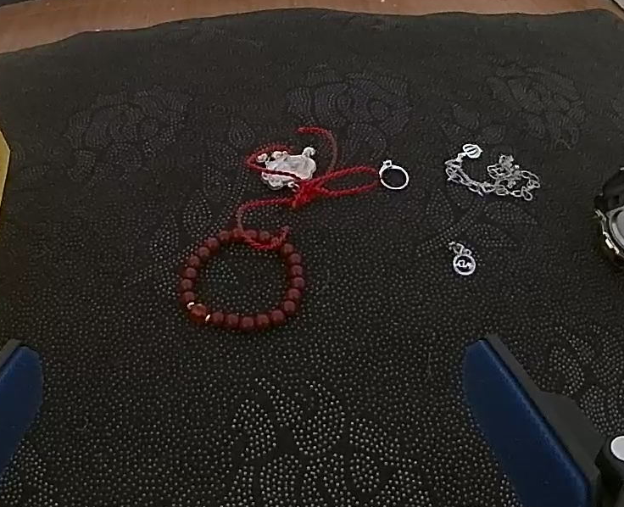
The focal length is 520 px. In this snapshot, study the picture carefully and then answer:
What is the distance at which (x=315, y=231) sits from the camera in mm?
299

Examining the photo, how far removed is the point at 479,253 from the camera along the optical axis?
0.294 meters

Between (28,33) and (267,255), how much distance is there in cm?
135.8

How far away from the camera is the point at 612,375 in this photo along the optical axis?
0.250 m

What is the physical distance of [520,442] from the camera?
0.291 ft

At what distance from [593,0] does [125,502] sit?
194.5cm

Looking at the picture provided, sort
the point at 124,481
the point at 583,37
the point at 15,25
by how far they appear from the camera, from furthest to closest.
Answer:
the point at 15,25, the point at 583,37, the point at 124,481

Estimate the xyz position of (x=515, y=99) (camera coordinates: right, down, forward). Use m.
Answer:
(0.166, -0.117, 0.380)

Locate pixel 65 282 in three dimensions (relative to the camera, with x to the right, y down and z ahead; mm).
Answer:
(-136, 19, 267)

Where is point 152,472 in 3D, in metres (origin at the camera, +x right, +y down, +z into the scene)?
(-0.069, 0.101, 0.213)

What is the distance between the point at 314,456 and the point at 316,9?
0.393 m

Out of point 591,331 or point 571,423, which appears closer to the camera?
point 571,423

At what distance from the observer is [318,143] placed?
13.39 inches

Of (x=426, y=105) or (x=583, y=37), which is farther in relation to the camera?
(x=583, y=37)

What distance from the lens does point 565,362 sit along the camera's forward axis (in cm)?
25.4

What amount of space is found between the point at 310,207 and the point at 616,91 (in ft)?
1.053

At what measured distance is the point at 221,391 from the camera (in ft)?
0.785

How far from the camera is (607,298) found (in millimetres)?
278

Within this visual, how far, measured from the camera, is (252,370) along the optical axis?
24.7 centimetres

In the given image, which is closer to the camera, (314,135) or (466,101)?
(314,135)

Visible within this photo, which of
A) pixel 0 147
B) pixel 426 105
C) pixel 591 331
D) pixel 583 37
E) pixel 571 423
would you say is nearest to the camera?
pixel 571 423

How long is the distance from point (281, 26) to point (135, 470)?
37.2 centimetres

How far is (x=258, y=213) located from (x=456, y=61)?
0.754 feet
